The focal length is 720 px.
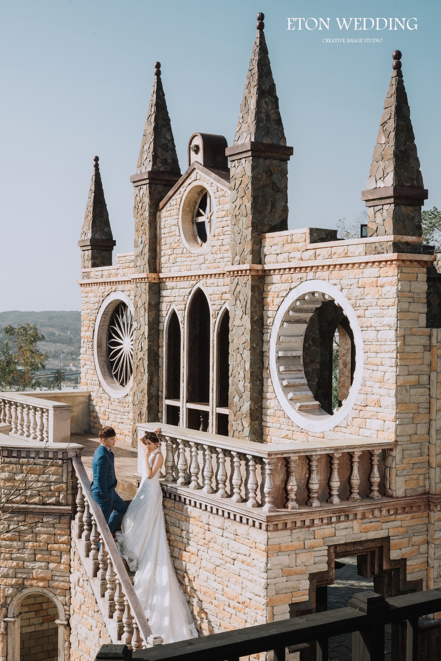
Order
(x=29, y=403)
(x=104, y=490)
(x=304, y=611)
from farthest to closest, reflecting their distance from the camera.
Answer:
(x=29, y=403) → (x=104, y=490) → (x=304, y=611)

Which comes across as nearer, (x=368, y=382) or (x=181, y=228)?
(x=368, y=382)

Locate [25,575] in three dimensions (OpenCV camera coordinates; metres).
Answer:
(-3.37, 4.24, 12.46)

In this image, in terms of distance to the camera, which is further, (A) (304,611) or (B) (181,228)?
(B) (181,228)

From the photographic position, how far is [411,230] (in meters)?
10.3

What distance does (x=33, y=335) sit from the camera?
143 ft

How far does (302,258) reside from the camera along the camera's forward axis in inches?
463

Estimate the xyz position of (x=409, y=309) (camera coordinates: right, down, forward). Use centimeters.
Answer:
(260, -29, 993)

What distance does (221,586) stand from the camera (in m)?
9.75

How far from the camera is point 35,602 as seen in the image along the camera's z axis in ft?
48.5

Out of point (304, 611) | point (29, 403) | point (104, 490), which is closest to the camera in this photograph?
point (304, 611)

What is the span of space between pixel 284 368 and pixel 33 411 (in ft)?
17.7

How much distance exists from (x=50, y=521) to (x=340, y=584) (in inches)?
320

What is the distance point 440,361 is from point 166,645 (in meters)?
8.45

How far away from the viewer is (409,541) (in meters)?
10.1

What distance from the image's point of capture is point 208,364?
616 inches

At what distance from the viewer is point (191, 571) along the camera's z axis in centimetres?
1045

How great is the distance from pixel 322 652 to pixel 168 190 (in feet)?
50.1

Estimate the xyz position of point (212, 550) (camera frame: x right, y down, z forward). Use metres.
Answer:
(-0.11, 3.05, 9.99)

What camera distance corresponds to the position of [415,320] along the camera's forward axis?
393 inches

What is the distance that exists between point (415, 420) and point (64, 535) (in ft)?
20.3

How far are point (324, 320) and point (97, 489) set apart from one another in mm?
6448

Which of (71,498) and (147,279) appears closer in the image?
(71,498)
